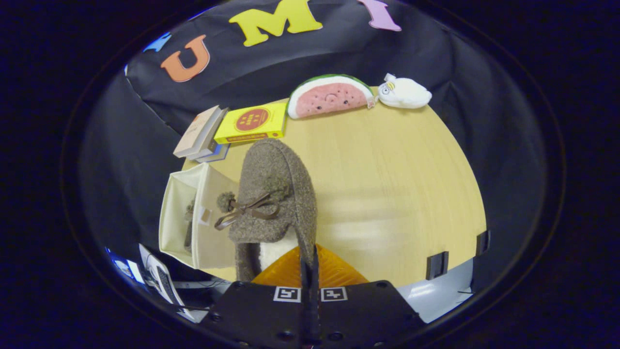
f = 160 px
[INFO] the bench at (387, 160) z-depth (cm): 38.5
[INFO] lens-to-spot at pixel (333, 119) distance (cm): 50.7
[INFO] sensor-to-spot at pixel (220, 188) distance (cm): 32.3
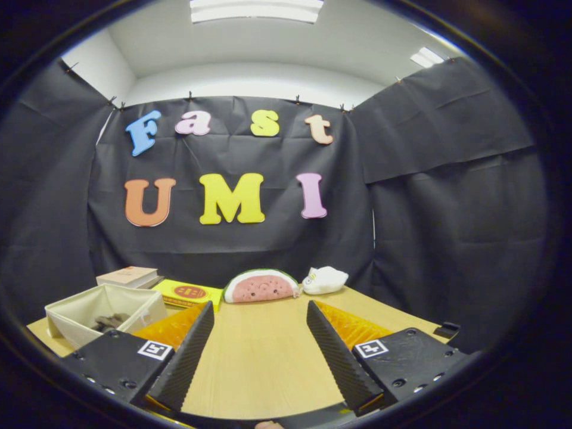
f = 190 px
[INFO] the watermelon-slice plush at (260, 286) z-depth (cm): 68.2
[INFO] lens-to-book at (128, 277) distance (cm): 52.3
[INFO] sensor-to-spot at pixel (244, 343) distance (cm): 37.9
